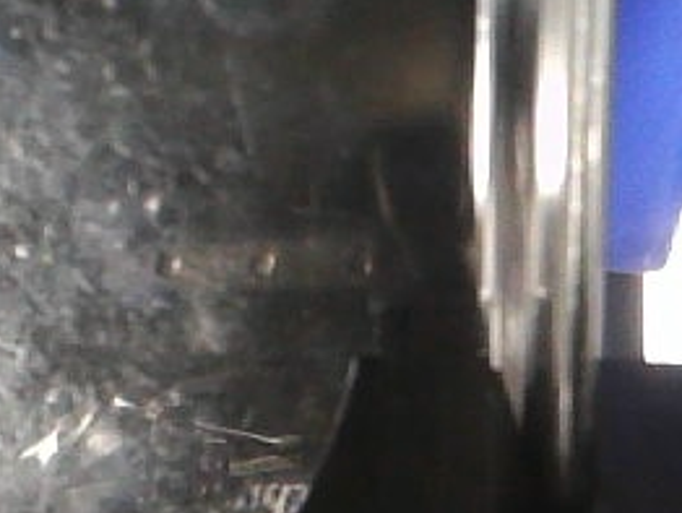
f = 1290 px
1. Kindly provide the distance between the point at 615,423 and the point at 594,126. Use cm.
3.2 cm
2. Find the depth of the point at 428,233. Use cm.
14.4 cm
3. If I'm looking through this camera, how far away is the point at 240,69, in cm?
14.1 cm
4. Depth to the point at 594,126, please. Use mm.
121 mm
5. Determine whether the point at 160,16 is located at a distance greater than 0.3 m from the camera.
no
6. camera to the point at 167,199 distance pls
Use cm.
15.0 cm
